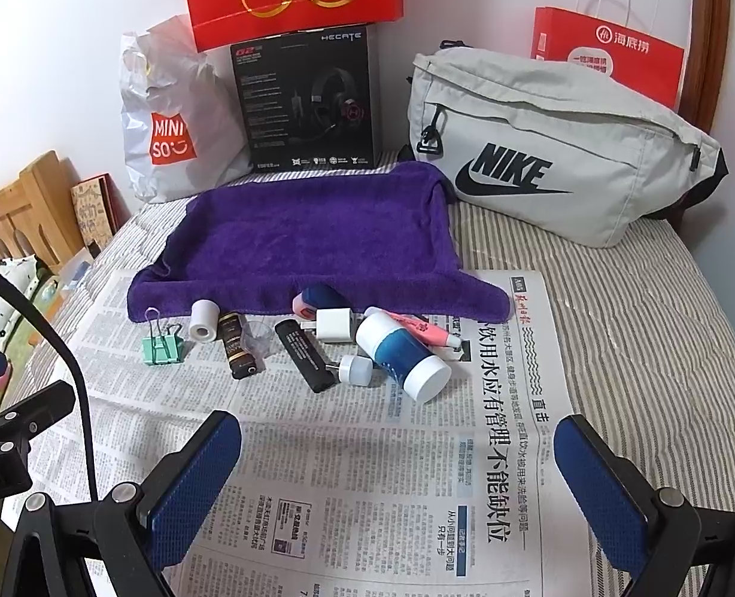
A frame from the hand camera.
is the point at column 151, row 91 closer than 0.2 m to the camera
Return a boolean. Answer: false
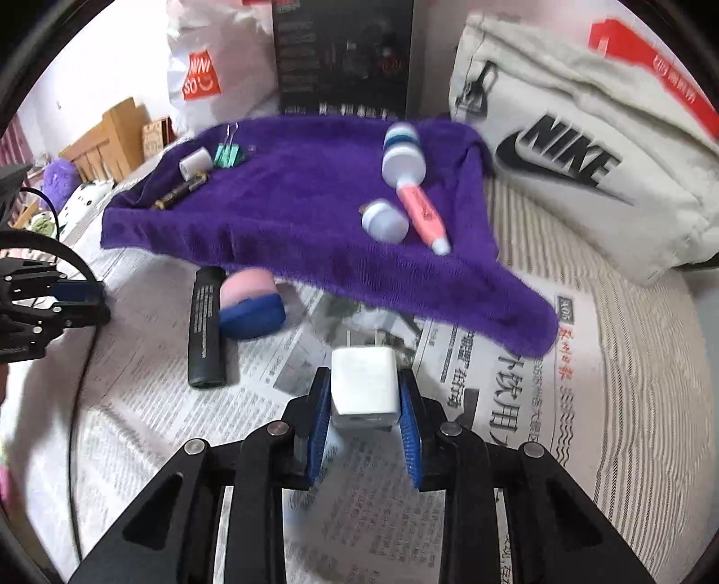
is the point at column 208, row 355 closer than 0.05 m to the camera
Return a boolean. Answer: false
